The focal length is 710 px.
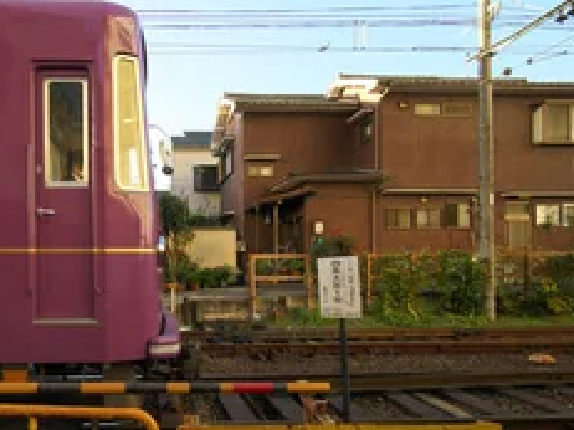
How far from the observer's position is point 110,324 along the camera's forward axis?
5.19 metres

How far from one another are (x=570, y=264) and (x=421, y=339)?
820 cm

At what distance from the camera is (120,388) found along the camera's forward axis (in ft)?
12.9

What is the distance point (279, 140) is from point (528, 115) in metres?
8.89

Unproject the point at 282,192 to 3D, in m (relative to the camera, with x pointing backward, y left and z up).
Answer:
(-26.84, 0.31, 0.77)

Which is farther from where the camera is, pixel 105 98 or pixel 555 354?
pixel 555 354

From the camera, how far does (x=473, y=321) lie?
16235 mm

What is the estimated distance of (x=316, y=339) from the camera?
39.9 ft

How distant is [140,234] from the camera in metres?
5.34

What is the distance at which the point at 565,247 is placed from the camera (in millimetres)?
25843

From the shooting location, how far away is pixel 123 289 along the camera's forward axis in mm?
5256

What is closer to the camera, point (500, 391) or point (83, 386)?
point (83, 386)

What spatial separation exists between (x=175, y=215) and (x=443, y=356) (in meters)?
21.0

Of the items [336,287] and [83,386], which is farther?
[336,287]

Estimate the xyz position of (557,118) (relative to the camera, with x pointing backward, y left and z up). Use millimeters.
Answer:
(-26908, -9072, 3173)

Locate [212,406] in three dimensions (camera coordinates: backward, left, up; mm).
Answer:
(-7059, 769, -1953)

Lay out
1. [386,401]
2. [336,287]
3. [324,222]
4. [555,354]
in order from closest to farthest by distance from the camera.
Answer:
[336,287] < [386,401] < [555,354] < [324,222]

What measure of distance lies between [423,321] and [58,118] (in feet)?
40.0

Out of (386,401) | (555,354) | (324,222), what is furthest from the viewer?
(324,222)

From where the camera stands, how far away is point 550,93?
26887mm

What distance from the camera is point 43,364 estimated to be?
17.0ft

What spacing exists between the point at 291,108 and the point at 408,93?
15.5 feet

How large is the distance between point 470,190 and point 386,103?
4.21 meters
